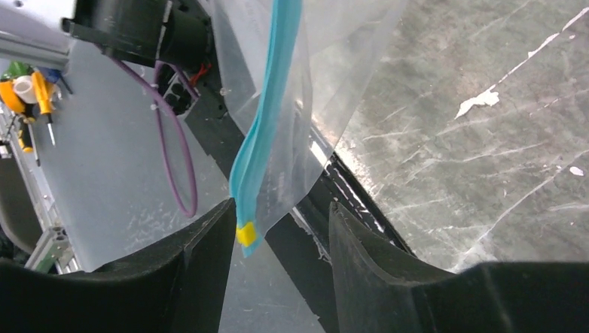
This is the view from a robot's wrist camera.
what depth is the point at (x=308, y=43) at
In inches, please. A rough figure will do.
about 13 in
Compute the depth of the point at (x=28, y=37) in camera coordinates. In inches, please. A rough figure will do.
about 22 in
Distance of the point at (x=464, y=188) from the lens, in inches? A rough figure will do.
about 11 in
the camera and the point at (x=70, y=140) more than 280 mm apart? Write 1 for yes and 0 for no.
1
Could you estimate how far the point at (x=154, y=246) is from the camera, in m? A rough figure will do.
about 0.09 m
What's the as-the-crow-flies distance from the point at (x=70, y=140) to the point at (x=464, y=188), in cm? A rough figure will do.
about 65 cm
